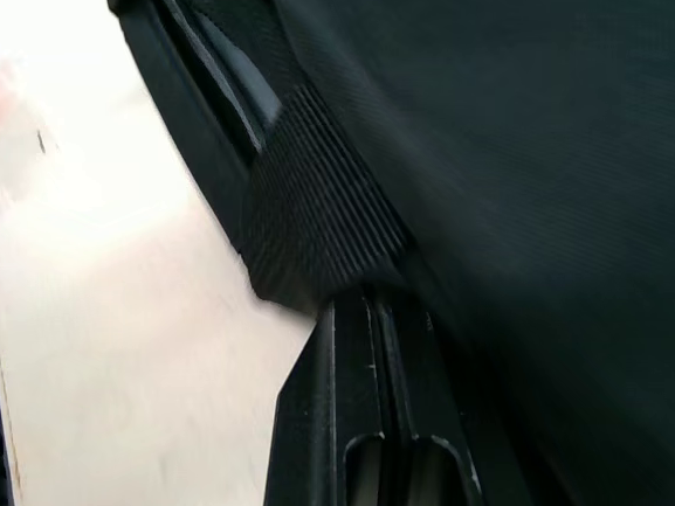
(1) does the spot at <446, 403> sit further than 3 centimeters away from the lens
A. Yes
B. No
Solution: A
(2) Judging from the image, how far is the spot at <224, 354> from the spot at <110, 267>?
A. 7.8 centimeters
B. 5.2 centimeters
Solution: B
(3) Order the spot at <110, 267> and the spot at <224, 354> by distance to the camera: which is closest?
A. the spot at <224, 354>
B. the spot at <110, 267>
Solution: A
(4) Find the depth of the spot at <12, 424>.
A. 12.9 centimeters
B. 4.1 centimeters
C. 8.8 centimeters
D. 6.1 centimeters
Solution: A
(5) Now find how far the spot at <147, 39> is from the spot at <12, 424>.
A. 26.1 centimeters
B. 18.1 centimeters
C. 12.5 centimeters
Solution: C
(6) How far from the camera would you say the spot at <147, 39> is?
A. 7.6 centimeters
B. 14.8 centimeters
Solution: B
